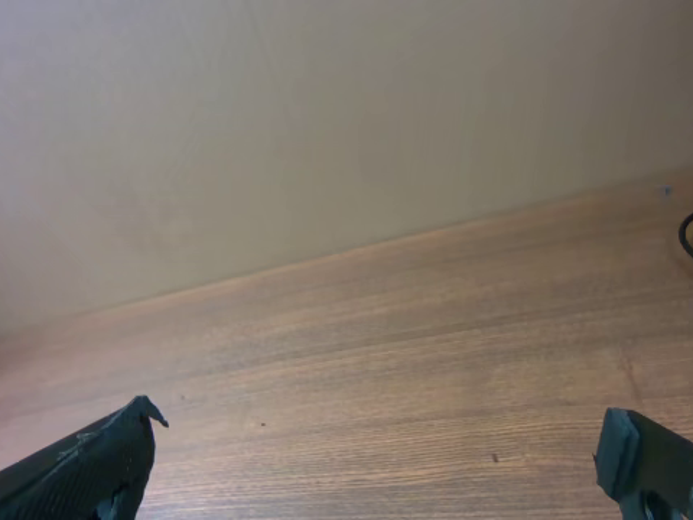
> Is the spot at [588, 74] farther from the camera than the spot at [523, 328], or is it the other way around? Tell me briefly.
Looks like the spot at [588, 74].
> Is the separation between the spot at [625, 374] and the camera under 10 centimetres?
no
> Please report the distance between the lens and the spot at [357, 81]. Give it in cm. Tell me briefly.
Roughly 56.3 centimetres from the viewpoint.
